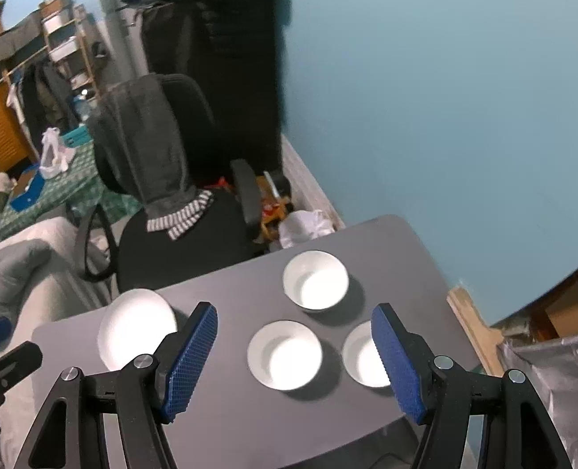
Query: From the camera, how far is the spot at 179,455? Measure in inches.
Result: 12.2 inches from the camera.
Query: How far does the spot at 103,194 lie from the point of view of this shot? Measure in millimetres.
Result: It's 1311 millimetres away.
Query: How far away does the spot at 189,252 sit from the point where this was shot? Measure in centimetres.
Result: I'd estimate 79.1 centimetres.
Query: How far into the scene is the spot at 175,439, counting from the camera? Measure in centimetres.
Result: Maybe 32.8 centimetres.
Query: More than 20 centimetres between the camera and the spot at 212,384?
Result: yes
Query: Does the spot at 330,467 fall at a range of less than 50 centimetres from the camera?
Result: no
